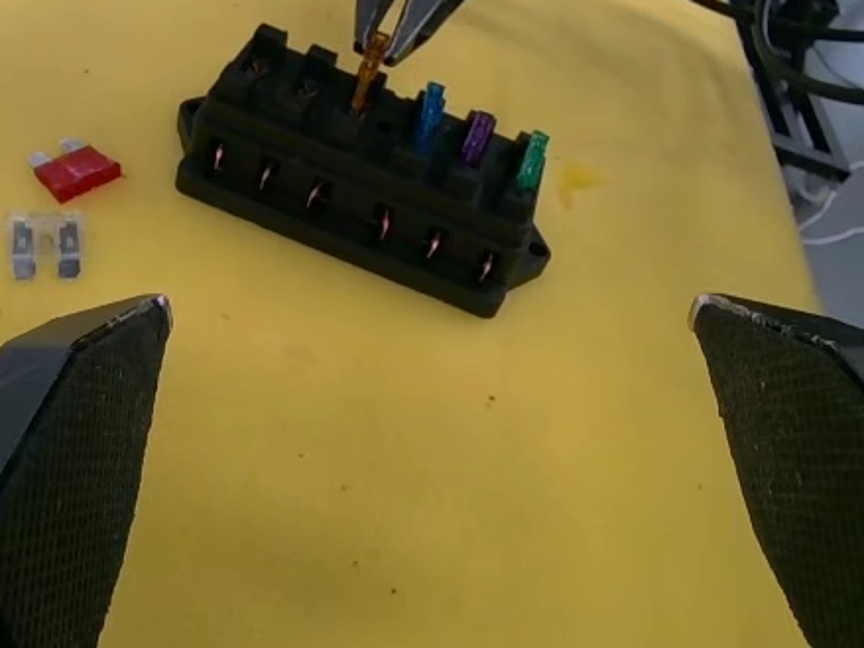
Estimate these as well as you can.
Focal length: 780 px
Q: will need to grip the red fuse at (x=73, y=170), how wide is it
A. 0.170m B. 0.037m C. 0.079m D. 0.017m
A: D
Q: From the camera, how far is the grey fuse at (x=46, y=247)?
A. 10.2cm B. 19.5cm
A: B
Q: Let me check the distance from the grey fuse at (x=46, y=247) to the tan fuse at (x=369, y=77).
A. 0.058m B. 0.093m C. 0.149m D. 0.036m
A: B
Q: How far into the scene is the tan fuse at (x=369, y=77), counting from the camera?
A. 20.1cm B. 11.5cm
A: A
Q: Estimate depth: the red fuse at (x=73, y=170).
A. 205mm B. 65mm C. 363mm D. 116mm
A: A
